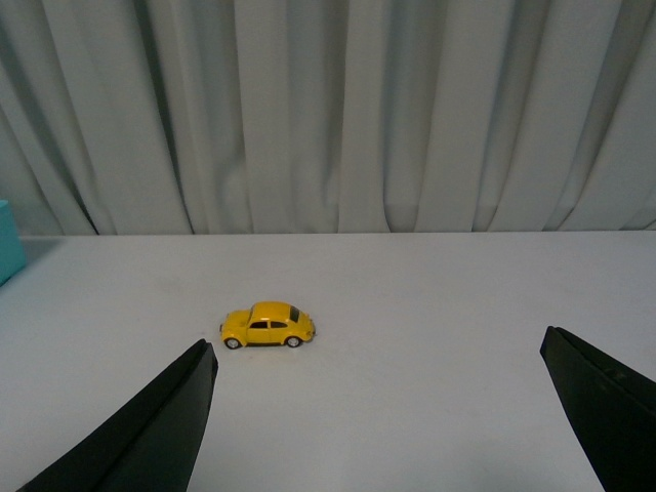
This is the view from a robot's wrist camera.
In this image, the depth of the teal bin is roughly 59.0 centimetres.
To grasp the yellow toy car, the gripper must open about 4.7 centimetres.
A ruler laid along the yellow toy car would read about 10.3 centimetres.
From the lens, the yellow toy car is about 44.0 centimetres away.
